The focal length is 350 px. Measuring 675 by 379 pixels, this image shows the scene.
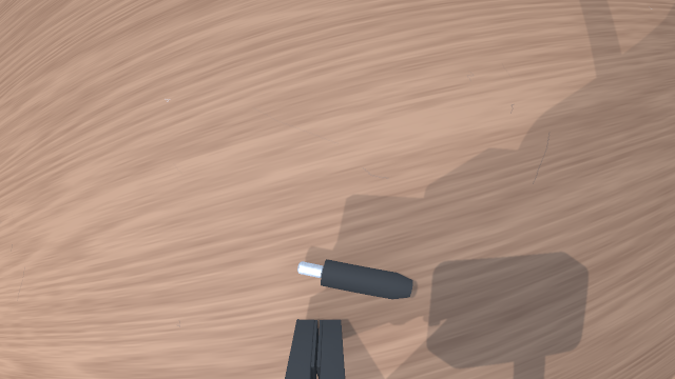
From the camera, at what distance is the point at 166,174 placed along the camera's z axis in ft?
0.544

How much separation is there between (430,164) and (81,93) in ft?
0.715

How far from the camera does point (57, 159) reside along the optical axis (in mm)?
176

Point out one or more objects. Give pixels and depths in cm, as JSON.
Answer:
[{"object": "plug", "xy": [359, 279], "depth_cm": 13.8}]

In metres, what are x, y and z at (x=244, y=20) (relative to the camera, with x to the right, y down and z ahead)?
(-0.052, -0.095, 0.176)

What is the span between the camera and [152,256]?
0.160m

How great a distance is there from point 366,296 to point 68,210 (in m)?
0.181

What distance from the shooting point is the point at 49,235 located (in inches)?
6.65

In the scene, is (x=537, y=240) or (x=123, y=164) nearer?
(x=537, y=240)

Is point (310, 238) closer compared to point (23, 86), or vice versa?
point (310, 238)

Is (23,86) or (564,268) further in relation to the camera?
(23,86)

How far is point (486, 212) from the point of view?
14.9cm

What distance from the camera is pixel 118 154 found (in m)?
0.171

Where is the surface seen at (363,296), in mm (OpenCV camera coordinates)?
(11, 47, 148)

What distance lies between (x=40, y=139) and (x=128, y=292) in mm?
132

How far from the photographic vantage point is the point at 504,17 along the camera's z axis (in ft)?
0.534

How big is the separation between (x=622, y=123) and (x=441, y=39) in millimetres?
114

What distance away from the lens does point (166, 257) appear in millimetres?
159
